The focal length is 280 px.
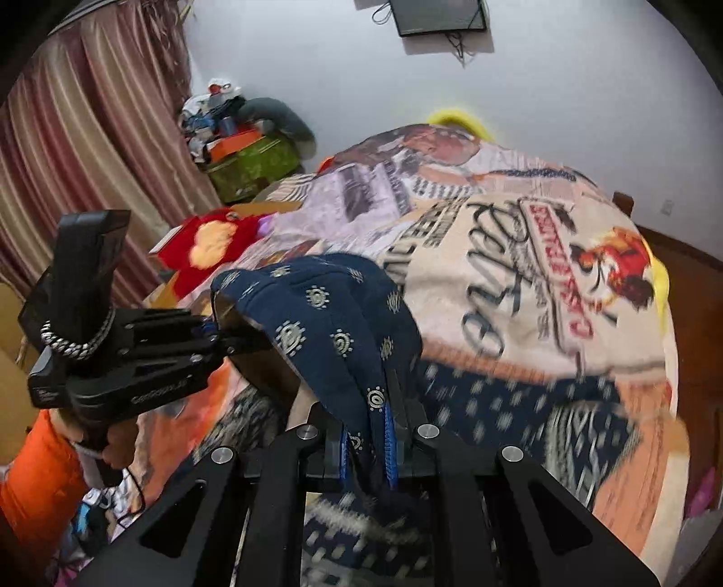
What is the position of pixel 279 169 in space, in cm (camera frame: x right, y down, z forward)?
(-50.9, -82.6, 149.5)

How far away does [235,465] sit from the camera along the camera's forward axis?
0.200ft

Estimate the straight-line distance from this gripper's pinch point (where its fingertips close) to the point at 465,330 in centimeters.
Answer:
21.4

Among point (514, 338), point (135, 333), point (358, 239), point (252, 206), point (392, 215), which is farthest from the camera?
point (252, 206)

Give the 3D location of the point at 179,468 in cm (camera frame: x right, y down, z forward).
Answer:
(-27.6, 24.4, 29.3)

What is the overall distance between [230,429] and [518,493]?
37.6cm

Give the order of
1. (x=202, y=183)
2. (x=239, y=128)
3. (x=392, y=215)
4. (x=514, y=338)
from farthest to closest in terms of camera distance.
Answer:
(x=202, y=183), (x=239, y=128), (x=392, y=215), (x=514, y=338)

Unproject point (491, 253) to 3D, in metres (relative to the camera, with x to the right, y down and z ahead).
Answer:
(0.165, -0.065, 0.327)

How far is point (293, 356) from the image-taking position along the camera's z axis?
9.5cm

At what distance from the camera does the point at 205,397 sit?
0.371 metres

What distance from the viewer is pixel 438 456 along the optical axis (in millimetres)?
66

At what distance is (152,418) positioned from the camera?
13.26 inches

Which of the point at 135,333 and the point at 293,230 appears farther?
the point at 293,230

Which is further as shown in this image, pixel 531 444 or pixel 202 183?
pixel 202 183

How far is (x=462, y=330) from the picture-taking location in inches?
12.19

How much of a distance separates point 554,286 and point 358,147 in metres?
0.607

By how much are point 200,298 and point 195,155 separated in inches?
59.88

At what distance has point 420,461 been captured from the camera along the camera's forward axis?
0.069 m

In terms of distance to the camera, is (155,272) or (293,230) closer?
(293,230)

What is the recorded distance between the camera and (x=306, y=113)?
1360mm

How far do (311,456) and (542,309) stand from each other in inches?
11.80

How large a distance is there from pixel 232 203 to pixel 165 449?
164.7 cm

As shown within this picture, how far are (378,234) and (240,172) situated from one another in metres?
1.313

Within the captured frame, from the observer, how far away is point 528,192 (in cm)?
43.1

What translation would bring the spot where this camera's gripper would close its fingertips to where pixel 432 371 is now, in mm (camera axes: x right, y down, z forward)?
(65, 28, 128)

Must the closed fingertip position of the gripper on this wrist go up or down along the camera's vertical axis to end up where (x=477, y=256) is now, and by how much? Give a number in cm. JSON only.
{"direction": "up", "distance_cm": 9.7}

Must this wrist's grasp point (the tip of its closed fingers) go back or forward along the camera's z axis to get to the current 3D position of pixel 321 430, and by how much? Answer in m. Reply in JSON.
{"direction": "back", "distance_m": 0.049}
